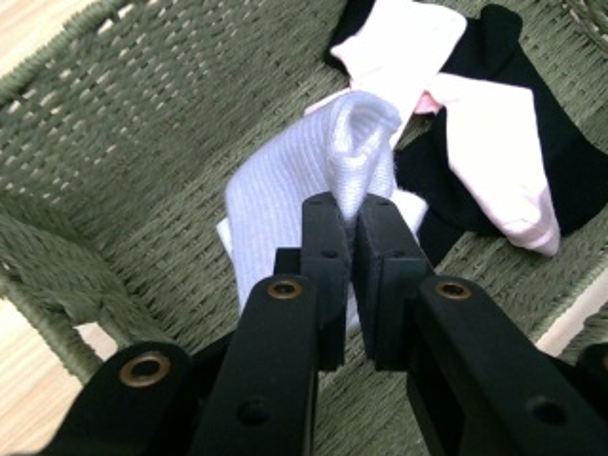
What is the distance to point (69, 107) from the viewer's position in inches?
8.41

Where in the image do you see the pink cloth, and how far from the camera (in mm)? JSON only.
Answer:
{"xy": [483, 143], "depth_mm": 265}

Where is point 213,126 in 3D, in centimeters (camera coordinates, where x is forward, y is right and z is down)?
(29.5, -6.4, -7.2)

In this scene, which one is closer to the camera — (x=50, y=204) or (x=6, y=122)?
(x=6, y=122)

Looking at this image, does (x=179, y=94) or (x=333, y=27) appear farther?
(x=333, y=27)

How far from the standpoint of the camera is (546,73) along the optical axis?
30.1 cm

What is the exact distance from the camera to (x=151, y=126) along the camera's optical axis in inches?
11.06

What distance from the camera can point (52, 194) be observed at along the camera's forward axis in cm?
25.7

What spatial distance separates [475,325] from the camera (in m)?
0.066

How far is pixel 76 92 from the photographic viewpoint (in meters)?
0.210

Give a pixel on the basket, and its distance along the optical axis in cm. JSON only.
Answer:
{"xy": [86, 162], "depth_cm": 25.9}

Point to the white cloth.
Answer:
(333,166)

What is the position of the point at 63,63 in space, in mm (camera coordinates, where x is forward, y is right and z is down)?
(190, -109, -75)

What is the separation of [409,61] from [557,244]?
157 mm

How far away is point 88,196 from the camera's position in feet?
0.940

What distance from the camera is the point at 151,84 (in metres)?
0.246

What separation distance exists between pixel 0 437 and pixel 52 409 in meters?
0.036

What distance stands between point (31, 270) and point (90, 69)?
0.100 m

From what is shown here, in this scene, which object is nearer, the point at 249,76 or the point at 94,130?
the point at 94,130

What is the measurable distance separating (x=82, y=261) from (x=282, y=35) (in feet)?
0.673
